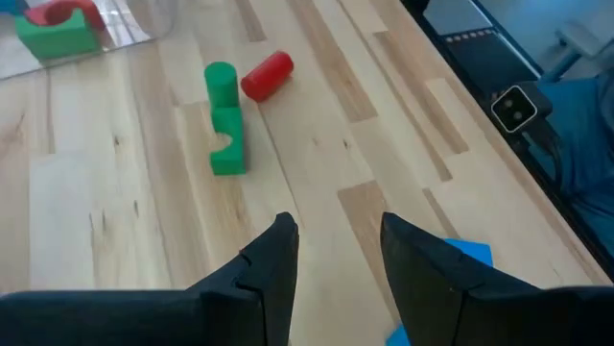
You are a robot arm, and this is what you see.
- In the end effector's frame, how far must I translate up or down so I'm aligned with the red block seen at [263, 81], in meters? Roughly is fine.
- Shift 0.04 meters up.
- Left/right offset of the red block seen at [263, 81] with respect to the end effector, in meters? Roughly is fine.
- My estimate is 0.06 meters left.
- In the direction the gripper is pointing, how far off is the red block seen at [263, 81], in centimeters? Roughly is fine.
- I'd say 25 centimeters.
